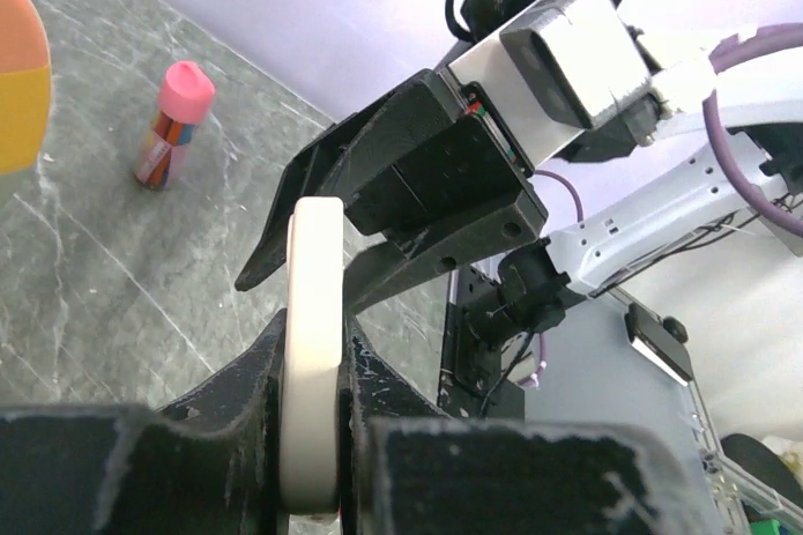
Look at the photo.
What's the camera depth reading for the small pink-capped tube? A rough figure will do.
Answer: 41 centimeters
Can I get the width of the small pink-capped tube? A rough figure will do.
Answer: 4 centimeters
